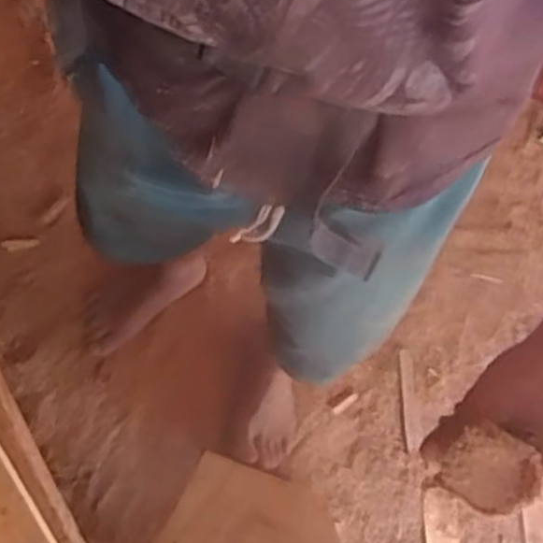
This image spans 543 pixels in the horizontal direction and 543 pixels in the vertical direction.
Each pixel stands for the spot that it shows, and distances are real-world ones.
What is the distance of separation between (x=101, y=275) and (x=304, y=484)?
0.455m

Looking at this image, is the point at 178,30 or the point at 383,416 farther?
the point at 383,416

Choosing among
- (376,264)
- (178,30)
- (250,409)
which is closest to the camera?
(178,30)

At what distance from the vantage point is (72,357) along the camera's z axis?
1.159 metres

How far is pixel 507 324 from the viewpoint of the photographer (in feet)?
4.382

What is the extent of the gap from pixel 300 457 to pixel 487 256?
487 millimetres

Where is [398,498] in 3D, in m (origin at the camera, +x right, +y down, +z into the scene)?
(0.189, 0.345, 1.205)

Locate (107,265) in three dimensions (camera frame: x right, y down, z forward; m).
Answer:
(-0.273, -0.009, 1.224)

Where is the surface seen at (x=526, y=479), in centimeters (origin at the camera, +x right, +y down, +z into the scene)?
(14.3, 11.8, 46.0)

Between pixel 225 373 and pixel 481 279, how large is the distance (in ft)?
1.533

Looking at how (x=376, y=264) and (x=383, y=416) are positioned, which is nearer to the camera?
(x=376, y=264)

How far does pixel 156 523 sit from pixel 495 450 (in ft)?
2.522

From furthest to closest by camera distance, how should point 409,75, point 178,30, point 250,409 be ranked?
point 250,409, point 178,30, point 409,75

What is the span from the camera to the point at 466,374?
131.4 centimetres

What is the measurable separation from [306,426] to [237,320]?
0.201 metres

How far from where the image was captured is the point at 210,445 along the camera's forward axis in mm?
1193

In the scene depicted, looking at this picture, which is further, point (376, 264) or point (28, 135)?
point (28, 135)

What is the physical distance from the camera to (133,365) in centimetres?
119.5

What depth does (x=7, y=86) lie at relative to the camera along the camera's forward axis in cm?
124.5

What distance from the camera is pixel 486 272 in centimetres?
134.9

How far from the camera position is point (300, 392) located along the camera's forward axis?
1203 millimetres

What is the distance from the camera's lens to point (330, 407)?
1.218 m

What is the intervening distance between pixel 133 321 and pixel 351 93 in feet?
3.128
